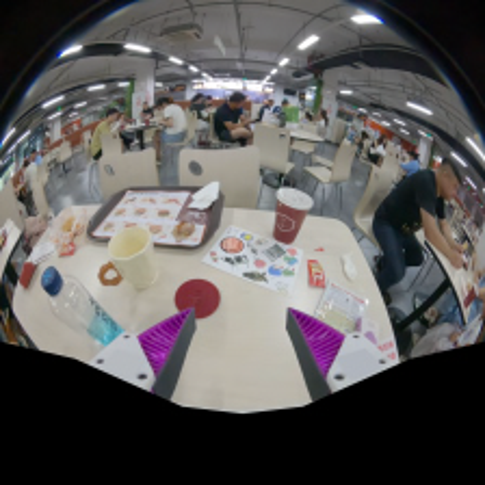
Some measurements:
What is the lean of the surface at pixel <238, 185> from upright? ~10°
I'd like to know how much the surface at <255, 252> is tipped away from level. ~2°
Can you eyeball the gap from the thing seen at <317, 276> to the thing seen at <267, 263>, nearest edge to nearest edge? ~16 mm
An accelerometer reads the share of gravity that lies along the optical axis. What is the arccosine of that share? ~46°
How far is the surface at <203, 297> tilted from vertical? ~89°
